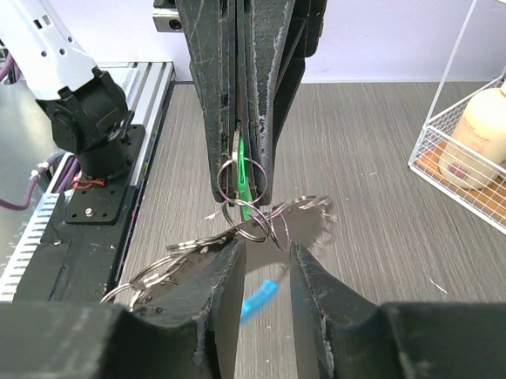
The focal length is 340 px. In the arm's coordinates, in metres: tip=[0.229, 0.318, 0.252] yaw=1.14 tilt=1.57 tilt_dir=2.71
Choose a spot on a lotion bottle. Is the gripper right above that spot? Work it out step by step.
Lotion bottle: at (500, 117)
Spot straight below the gripper: (265, 249)
Offset right in the image ~ 0.266 m
Offset up in the image ~ 0.250 m
Image right, in the arm's axes = (cos(yaw), sin(yaw)) = (cos(1.14), sin(1.14)) = (0.418, 0.909)
Image up, in the arm's axes = (-sin(yaw), cos(yaw)) = (-0.909, 0.418)
Move = offset right * image right + offset up * image up = 0.266 * (0.418, 0.909) + 0.250 * (-0.909, 0.418) = (-0.116, 0.346) m
New position = tip + move = (0.229, 0.318) + (-0.116, 0.346) = (0.113, 0.664) m
Length of the move = sqrt((-0.116)**2 + 0.346**2) = 0.365 m
Lined up (within 0.02 m)? 0.365 >= 0.02, so no
